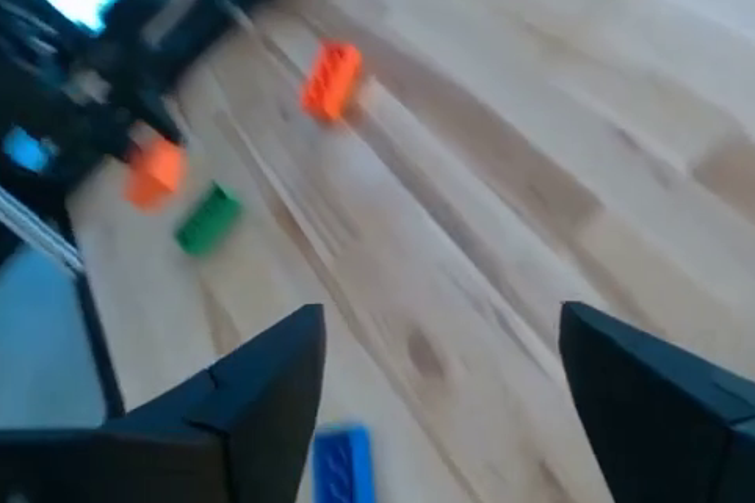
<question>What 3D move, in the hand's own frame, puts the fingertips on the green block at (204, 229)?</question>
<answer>18.3 cm left, 9.6 cm down, 32.7 cm forward</answer>
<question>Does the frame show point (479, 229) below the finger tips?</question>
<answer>no</answer>
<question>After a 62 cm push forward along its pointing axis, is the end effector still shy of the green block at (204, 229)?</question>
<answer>no</answer>
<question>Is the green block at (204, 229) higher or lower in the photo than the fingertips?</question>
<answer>higher</answer>
